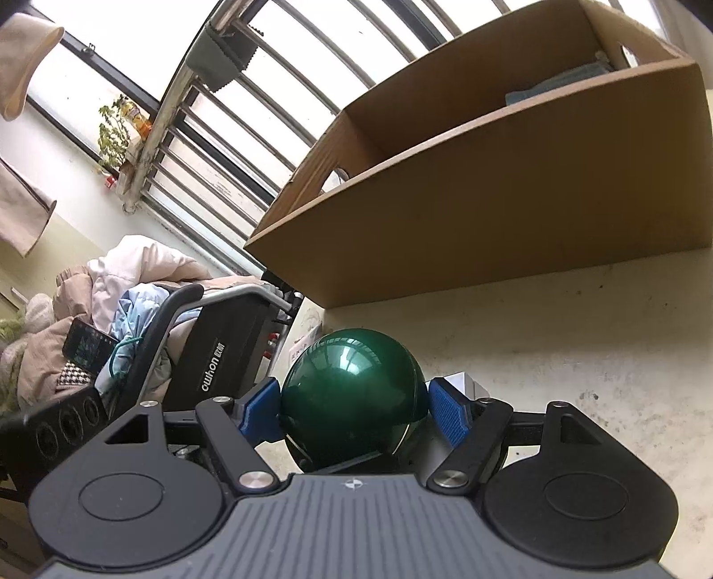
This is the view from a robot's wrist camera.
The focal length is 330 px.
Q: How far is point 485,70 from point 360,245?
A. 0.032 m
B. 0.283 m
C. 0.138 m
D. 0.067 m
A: B. 0.283 m
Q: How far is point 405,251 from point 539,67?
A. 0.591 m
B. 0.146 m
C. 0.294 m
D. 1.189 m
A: C. 0.294 m
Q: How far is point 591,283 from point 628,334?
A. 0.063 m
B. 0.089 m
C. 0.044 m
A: C. 0.044 m
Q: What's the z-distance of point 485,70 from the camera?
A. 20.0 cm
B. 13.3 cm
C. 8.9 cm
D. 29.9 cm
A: D. 29.9 cm
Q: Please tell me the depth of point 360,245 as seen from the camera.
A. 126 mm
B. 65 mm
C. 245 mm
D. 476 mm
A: C. 245 mm
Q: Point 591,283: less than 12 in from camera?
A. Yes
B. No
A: A. Yes
